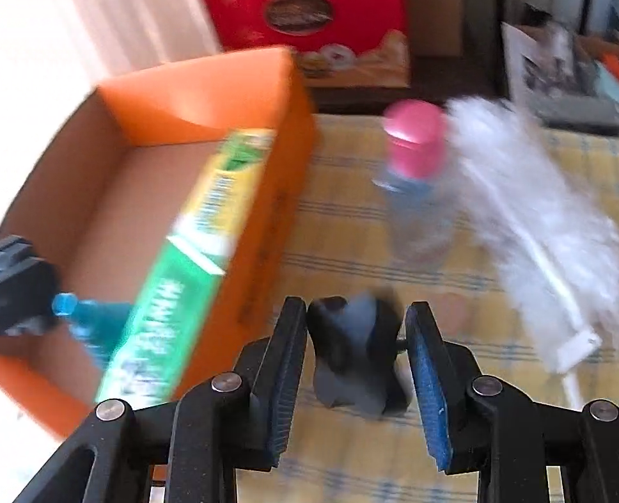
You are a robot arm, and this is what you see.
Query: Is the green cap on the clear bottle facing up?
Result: The cap is pink, not green, and it faces up.
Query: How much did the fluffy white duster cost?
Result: I can't tell its price from the photo.
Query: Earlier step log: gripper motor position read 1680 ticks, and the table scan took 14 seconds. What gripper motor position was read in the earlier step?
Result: 1680 ticks
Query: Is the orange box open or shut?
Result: The orange box is open at the top.
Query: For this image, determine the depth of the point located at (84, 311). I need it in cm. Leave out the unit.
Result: 24.2
